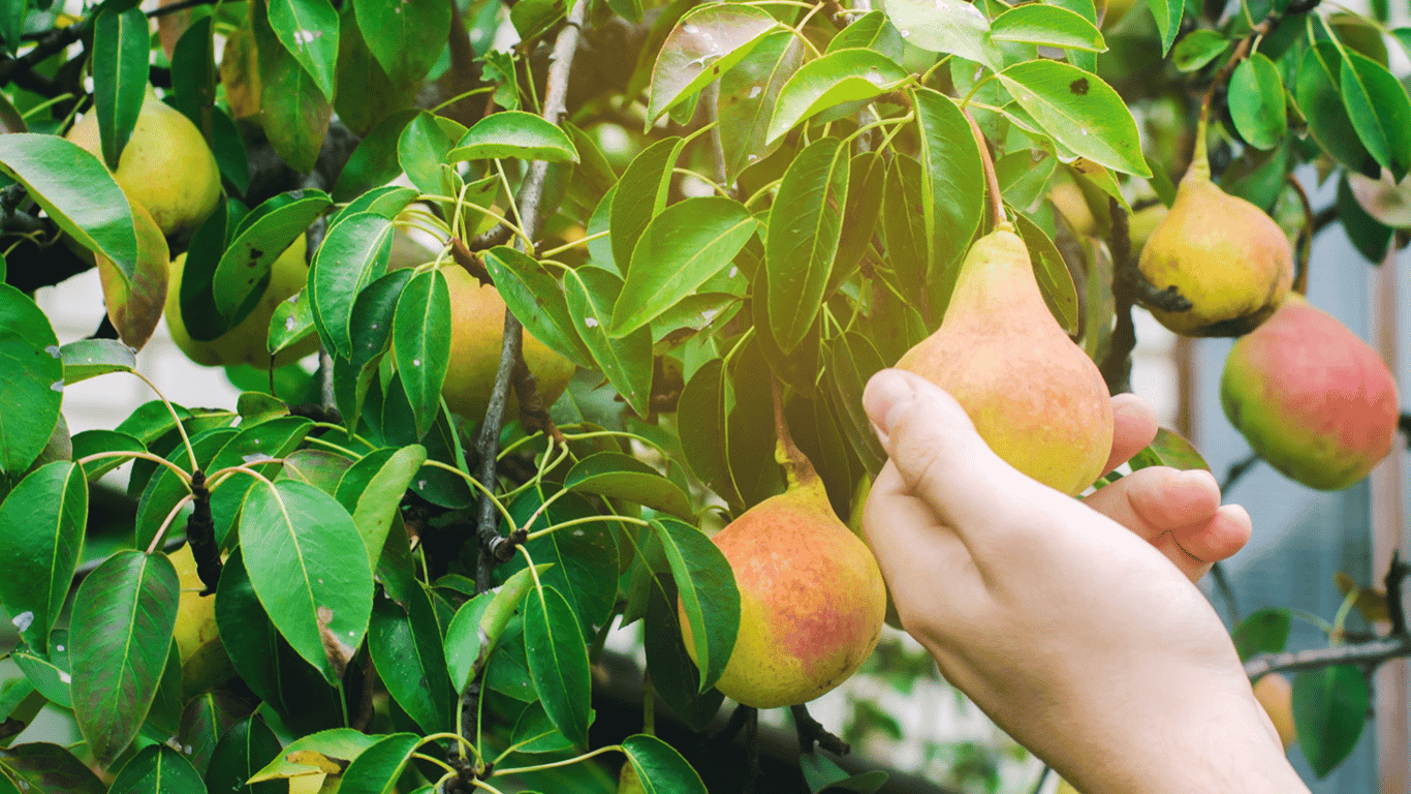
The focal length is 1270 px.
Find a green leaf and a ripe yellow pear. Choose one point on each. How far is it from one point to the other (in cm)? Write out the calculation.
Green leaf: pixel (120, 646), depth ≈ 39.0 cm
Ripe yellow pear: pixel (1017, 370), depth ≈ 37.0 cm
Gap across the image ≈ 28.4 cm
Depth gap = 39.0 − 37.0 = 2.0 cm
Total distance = √(gap across the image² + depth gap²) = √(28.4² + 2.0²) = 28.5 cm
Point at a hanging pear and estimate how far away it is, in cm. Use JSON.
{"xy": [796, 590], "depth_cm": 44.1}
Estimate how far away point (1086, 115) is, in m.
0.38
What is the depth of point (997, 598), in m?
0.40
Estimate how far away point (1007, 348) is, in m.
0.38
